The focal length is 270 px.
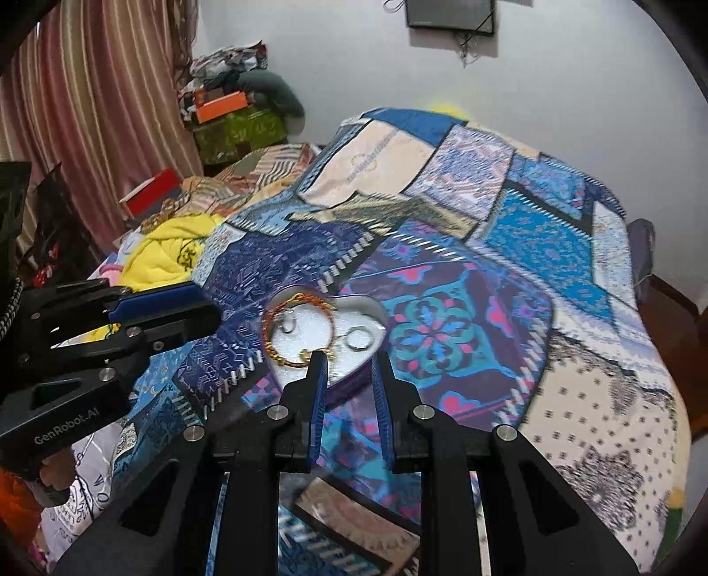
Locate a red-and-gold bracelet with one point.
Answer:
(295, 301)

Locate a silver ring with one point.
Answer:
[357,339]

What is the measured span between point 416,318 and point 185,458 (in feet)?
0.661

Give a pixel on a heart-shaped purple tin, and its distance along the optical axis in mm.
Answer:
(381,317), 202 mm

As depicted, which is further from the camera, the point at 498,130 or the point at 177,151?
the point at 177,151

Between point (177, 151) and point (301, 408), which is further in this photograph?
point (177, 151)

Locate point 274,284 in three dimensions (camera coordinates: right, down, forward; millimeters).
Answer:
(-70, -9, 267)

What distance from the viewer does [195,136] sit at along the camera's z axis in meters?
1.326

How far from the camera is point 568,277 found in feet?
1.051

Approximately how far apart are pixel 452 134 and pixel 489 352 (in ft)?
1.886

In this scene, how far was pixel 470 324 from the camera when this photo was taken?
20.9cm

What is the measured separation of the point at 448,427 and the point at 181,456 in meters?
0.076

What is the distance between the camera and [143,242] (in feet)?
1.419

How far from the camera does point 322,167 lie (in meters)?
0.508

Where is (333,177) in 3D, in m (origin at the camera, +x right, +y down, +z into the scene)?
(-0.022, -0.223, 0.494)

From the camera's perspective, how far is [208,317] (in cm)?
13.1

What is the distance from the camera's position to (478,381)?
7.29 inches

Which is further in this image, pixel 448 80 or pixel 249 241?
pixel 448 80

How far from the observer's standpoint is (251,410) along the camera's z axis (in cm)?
18.7

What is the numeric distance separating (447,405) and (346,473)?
8.9 cm
